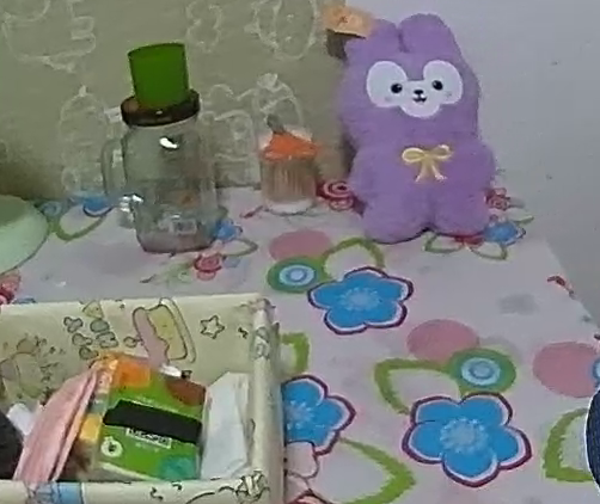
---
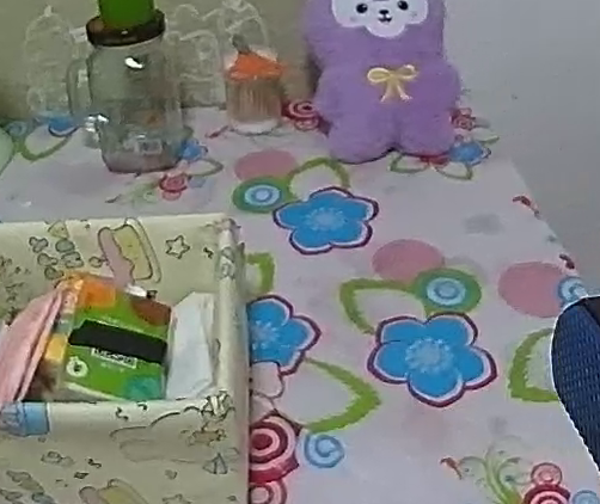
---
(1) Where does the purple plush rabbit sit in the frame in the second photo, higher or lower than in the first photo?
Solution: higher
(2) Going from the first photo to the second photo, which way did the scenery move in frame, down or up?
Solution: up
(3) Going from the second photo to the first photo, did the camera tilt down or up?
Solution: up
